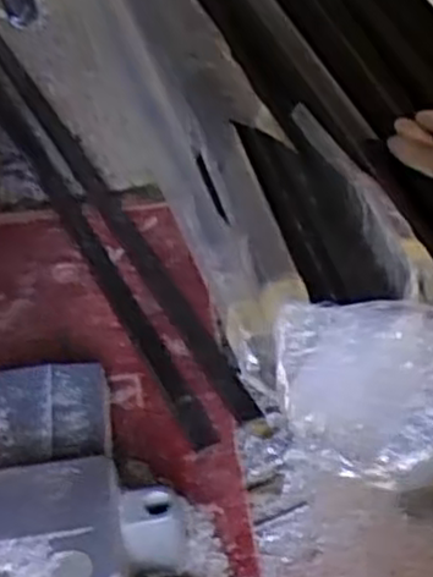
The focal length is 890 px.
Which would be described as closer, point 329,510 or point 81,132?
point 329,510

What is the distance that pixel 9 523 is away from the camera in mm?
492

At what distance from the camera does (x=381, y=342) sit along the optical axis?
59.8cm

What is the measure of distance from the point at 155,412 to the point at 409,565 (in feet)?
0.68

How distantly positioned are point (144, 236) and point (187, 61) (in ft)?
0.57

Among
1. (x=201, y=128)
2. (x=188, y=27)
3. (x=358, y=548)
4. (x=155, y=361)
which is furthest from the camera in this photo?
(x=188, y=27)

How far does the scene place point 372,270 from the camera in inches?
27.91

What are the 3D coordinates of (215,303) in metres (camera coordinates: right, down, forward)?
(0.000, 0.013, 0.685)

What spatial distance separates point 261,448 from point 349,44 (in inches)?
18.35

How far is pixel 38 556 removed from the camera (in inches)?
18.74

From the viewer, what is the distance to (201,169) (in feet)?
2.50

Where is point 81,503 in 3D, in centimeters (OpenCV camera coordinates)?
(-7.6, 12.2, 50.1)

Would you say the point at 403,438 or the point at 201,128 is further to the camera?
the point at 201,128

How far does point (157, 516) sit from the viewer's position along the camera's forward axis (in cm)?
50.8

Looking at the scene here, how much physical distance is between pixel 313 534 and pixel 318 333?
0.14 meters

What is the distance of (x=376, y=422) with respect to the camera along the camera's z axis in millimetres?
596

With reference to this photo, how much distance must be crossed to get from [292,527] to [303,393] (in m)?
0.10

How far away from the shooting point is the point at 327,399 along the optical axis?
1.951ft

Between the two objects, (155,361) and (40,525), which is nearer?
(40,525)

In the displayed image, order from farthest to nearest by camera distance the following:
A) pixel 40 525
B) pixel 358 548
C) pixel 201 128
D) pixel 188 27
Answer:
pixel 188 27, pixel 201 128, pixel 358 548, pixel 40 525

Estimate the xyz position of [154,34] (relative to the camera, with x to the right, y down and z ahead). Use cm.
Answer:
(-5.6, -23.6, 90.1)

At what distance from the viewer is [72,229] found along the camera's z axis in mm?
771
